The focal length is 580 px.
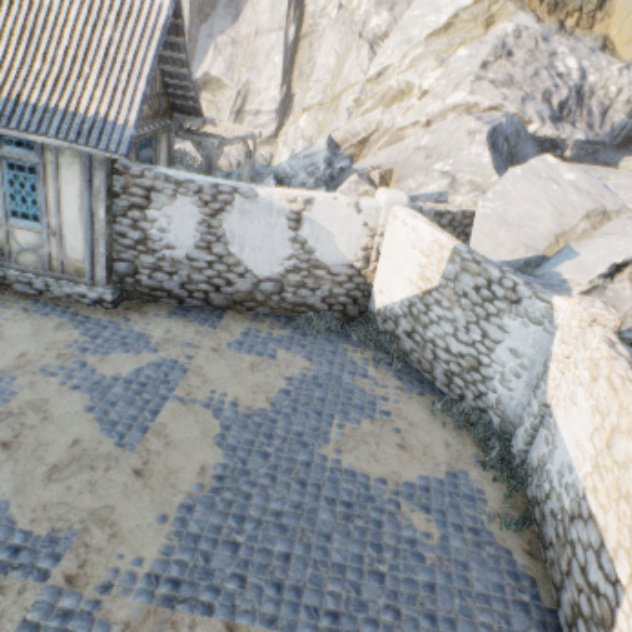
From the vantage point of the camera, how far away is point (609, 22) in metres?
29.0

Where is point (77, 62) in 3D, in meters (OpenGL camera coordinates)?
(-4.59, 4.84, -12.03)

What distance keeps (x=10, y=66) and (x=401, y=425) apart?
10.2 meters

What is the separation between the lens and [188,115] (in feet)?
51.9

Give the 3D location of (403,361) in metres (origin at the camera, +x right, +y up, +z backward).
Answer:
(2.02, -1.09, -13.20)

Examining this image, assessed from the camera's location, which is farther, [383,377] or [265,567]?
[383,377]

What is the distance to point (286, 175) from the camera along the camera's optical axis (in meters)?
23.0

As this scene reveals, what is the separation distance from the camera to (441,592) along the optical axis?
747 cm

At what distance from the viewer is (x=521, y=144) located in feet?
65.9

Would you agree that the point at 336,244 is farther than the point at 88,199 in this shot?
Yes

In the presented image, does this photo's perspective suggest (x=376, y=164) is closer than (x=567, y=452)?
No

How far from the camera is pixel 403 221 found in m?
13.1

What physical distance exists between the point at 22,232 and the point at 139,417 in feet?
18.4

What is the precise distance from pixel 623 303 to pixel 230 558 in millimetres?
8091

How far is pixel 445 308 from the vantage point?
39.6ft

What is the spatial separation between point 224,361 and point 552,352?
20.7 ft

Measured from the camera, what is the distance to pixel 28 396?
994cm

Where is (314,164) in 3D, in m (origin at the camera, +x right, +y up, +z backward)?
(-0.01, 5.66, -22.83)

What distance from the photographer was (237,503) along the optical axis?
8.41 metres

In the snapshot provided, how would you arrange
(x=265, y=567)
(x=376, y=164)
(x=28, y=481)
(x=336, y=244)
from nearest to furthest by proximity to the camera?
1. (x=265, y=567)
2. (x=28, y=481)
3. (x=336, y=244)
4. (x=376, y=164)

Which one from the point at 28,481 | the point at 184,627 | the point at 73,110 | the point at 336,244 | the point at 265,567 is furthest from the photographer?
the point at 336,244

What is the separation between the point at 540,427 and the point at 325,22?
36700mm

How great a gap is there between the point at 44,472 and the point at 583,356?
812 cm
